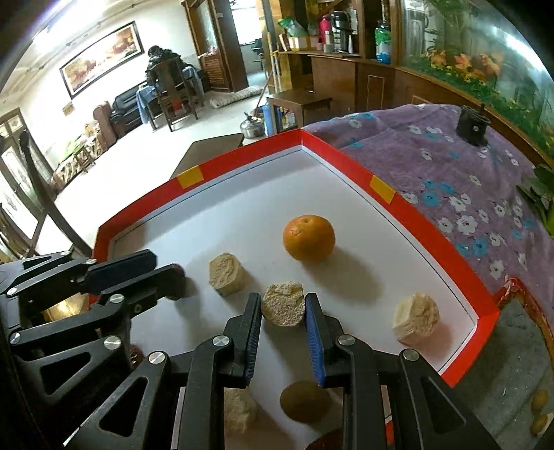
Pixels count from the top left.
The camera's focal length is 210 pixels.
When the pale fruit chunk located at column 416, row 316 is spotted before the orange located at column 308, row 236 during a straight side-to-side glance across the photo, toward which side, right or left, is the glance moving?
Left.
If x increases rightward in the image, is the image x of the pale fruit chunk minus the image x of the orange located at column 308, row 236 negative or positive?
Positive.
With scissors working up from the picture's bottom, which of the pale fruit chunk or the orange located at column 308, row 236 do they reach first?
The pale fruit chunk.
